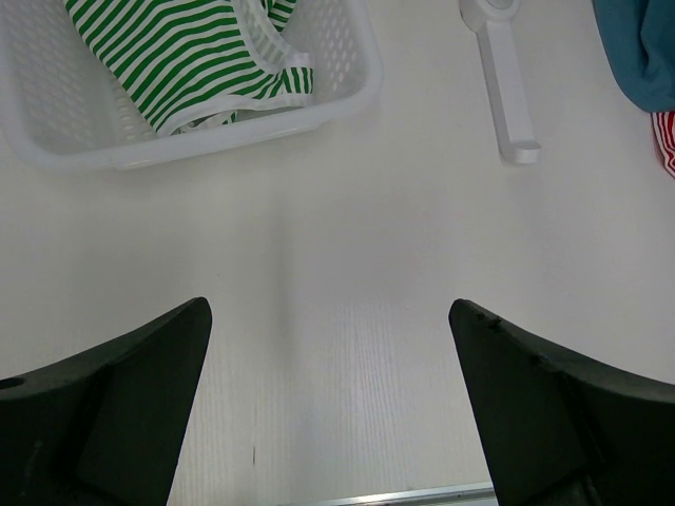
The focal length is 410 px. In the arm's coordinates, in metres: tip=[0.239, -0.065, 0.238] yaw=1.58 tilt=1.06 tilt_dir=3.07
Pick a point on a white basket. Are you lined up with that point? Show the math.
White basket: at (71, 120)
Going straight down, the gripper lands at: (297, 325)
Error right in the image ≈ -0.186 m
Error up in the image ≈ 0.155 m
Image right, in the arm's axes = (cos(yaw), sin(yaw)) = (cos(1.58), sin(1.58)) = (-0.009, 1.000)
Image up, in the arm's axes = (-sin(yaw), cos(yaw)) = (-1.000, -0.009)
Move = error right * image right + error up * image up = -0.186 * (-0.009, 1.000) + 0.155 * (-1.000, -0.009) = (-0.153, -0.187) m
Target = tip + move = (0.239, -0.065) + (-0.153, -0.187) = (0.086, -0.252) m
Distance to move = sqrt((-0.153)^2 + (-0.187)^2) = 0.242 m
Lined up (within 0.02 m)? 0.242 >= 0.02, so no
